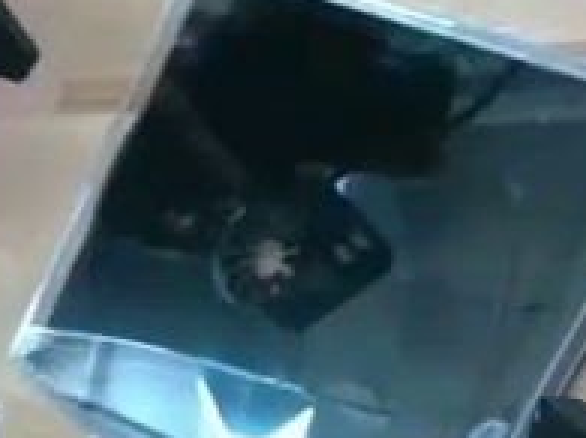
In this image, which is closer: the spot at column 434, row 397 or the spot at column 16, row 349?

The spot at column 434, row 397.

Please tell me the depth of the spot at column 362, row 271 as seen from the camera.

Approximately 21.5 cm.

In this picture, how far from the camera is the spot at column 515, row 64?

Approximately 20.5 cm.

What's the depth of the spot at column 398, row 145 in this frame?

Approximately 21.7 cm.

